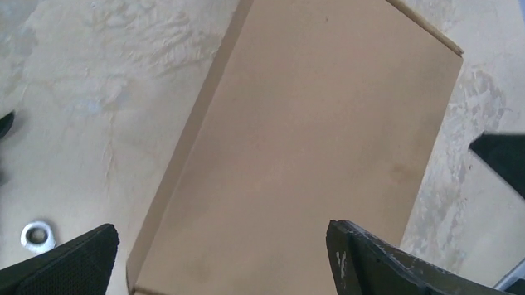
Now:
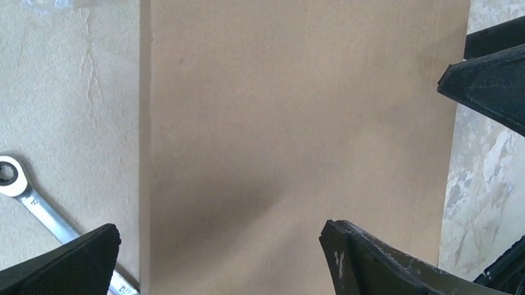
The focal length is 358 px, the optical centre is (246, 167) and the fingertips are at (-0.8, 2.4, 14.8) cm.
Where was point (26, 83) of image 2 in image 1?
[61, 165]
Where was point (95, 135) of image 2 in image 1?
[109, 206]
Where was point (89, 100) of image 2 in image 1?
[107, 179]
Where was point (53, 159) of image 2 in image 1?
[75, 225]
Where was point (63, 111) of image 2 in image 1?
[86, 187]
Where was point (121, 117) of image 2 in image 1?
[131, 192]
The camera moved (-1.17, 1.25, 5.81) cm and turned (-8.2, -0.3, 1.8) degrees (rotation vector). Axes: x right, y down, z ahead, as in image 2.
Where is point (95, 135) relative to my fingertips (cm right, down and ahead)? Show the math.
In image 1: (109, 206)
Lens distortion: small
Without the rotation = (109, 206) rotated by (8.2, 0.3, -1.8) degrees = (112, 159)
Parallax in y = 159 - 135 = 24 px
Pixels from centre = 159 - 167 = -8 px
Depth = (focal length × move down - pixels from centre × move ahead) / parallax = (358 × 1.25 - (-8) × 5.81) / 24 = (447.5 - (-46.48)) / 24 = 493.98 / 24 = 20.6 cm
Right of the camera = (x - centre x) × depth / focal length = (95 - 246) × 20.6 / 358 = -8.7 cm
Down from the camera = (y - centre y) × depth / focal length = (135 - 167) × 20.6 / 358 = -1.8 cm
Offset = (right, down, depth) - fingertips = (-8.7, -1.8, 20.6) - (-0.8, 2.4, 14.8) = (-7.9, -4.2, 5.8) cm
Would closing now pinch that exact spot? no
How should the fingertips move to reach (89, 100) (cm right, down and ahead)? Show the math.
In image 1: (107, 179)
Lens distortion: small
Without the rotation = (107, 179) rotated by (8.2, 0.3, -1.8) degrees = (108, 132)
Parallax in y = 132 - 100 = 32 px
Pixels from centre = 132 - 167 = -35 px
Depth = (focal length × move down - pixels from centre × move ahead) / parallax = (358 × 1.25 - (-35) × 5.81) / 32 = (447.5 - (-203.35)) / 32 = 650.85 / 32 = 20.3 cm
Right of the camera = (x - centre x) × depth / focal length = (89 - 246) × 20.3 / 358 = -8.9 cm
Down from the camera = (y - centre y) × depth / focal length = (100 - 167) × 20.3 / 358 = -3.8 cm
Offset = (right, down, depth) - fingertips = (-8.9, -3.8, 20.3) - (-0.8, 2.4, 14.8) = (-8.1, -6.2, 5.5) cm
Would closing now pinch that exact spot? no
